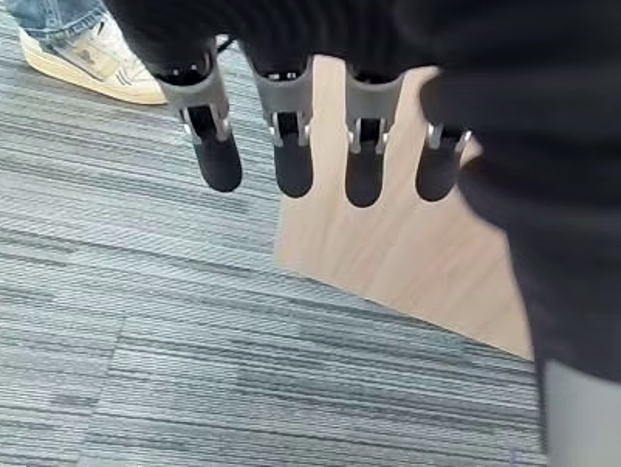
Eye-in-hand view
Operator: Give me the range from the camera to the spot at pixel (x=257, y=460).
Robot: Approx. 0.488 m
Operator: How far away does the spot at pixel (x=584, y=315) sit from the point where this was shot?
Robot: Approx. 0.062 m
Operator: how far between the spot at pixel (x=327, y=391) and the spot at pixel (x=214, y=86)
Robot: Approx. 0.469 m
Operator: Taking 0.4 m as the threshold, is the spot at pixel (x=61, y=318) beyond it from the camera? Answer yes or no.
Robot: Yes
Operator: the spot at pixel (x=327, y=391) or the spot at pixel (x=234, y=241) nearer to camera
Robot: The spot at pixel (x=327, y=391)
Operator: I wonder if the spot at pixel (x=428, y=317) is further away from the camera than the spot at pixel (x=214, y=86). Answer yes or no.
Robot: Yes
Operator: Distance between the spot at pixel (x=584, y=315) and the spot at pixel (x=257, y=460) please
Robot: Approx. 0.492 m
